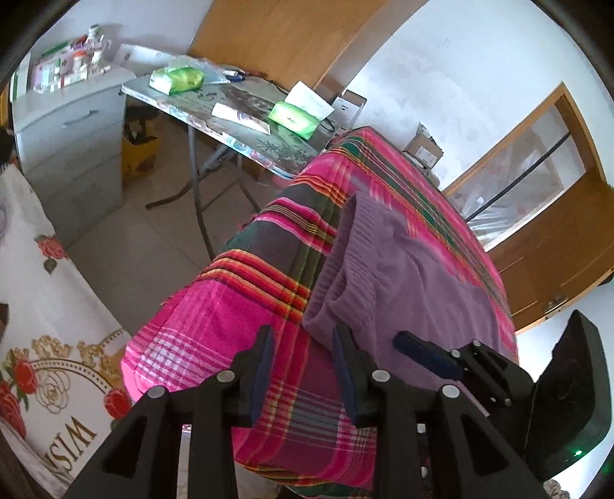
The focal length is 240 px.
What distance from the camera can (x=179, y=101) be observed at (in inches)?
15.82

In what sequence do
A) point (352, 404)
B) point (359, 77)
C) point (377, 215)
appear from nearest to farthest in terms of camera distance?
point (352, 404)
point (377, 215)
point (359, 77)

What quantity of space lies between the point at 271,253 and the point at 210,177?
3.601 feet

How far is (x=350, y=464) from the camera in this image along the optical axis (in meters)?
0.114

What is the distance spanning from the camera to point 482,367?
0.437 ft

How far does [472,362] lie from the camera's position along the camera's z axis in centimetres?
13.1

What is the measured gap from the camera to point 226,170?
1.148 meters

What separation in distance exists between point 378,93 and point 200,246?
4.512 feet

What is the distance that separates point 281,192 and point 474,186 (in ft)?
6.466

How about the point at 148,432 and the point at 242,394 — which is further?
the point at 242,394

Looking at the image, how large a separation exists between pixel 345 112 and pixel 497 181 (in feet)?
4.411

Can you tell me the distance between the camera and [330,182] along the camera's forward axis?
257 mm

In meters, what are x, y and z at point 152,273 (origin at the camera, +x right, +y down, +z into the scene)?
(-0.550, 0.013, 0.728)

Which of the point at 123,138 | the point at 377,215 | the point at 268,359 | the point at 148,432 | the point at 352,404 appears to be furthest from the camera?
the point at 123,138

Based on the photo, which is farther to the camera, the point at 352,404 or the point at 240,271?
the point at 240,271

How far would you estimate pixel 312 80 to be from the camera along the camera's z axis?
0.786 metres

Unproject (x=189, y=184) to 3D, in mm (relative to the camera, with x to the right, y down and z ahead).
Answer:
(-433, -322, 772)

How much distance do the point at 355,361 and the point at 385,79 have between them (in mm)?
1626

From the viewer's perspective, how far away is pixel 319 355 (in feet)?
0.481

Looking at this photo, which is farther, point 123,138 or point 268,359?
point 123,138

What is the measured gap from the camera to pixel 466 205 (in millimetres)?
1598

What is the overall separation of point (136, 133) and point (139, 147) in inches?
3.87

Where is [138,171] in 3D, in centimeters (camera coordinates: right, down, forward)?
(-74.9, -44.2, 80.5)
